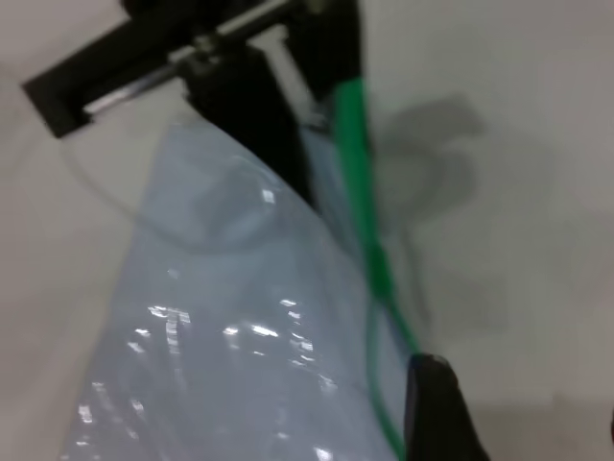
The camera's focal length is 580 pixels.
From the camera's viewpoint, the closer of the surface at (479, 152) and the surface at (42, 167) is the surface at (479, 152).
In this photo, of the surface at (27, 271) and the surface at (376, 330), the one closer to the camera is the surface at (376, 330).
The distance between the lens and the surface at (604, 343) is 22 centimetres.
